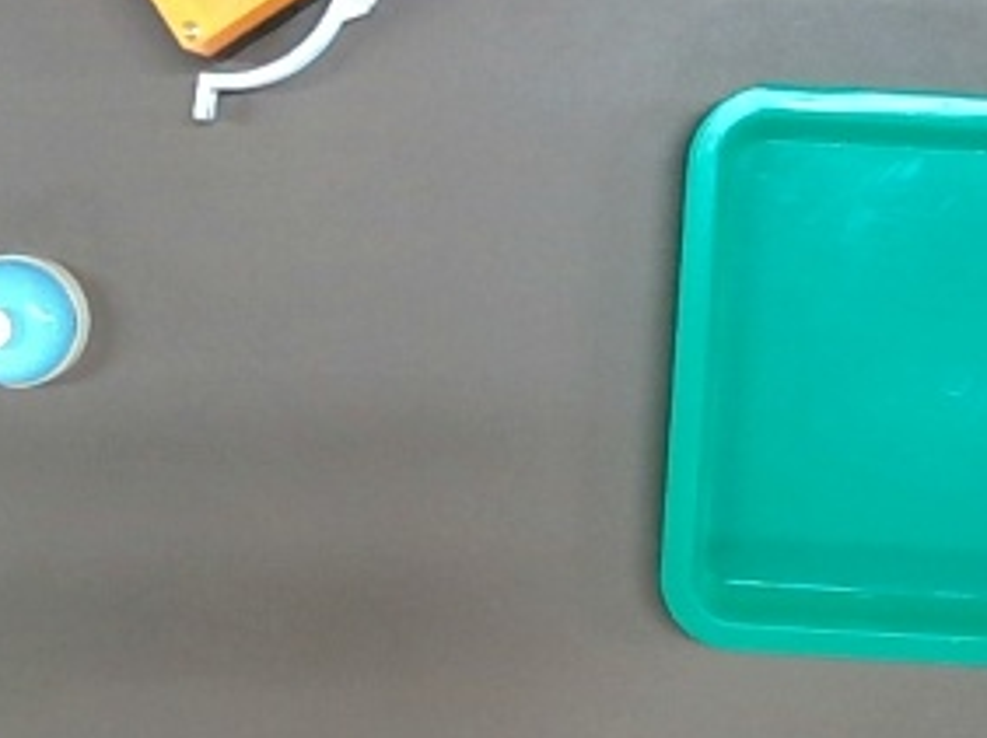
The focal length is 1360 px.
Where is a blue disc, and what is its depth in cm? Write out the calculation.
Pixel: (12, 309)
Endpoints: (17, 257), (17, 386)
Span in pixels = 386 - 257 = 129 px
Actual span ~ 6.0 cm
Depth = focal length * actual span / span in pixels = 1360 * 6.0 / 129 = 63.3 cm
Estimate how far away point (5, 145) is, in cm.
65.0
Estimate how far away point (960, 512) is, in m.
0.657
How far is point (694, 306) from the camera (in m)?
0.621
